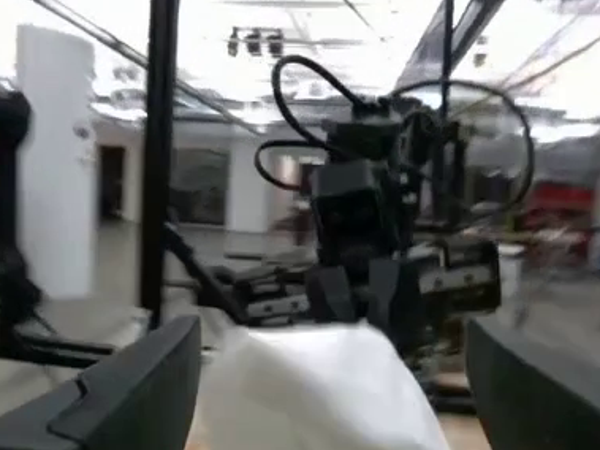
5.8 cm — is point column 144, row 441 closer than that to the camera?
no
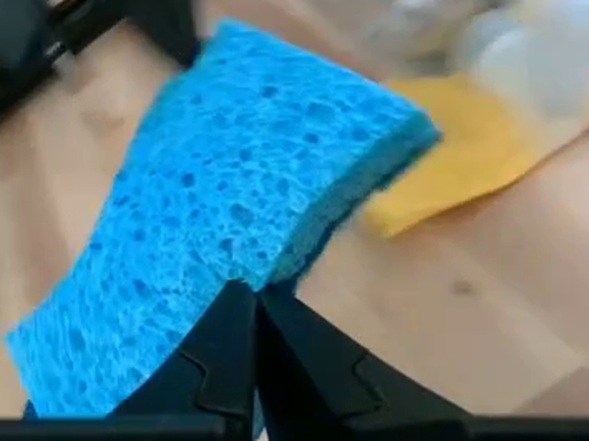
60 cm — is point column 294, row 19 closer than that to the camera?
yes
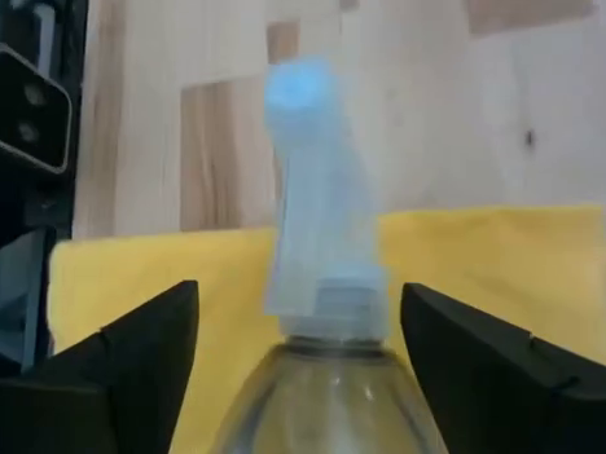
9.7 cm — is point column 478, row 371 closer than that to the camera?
yes
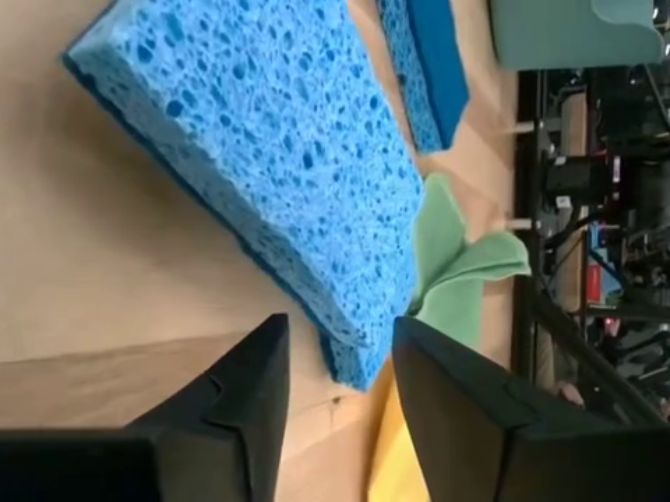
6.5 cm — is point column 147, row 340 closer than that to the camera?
no
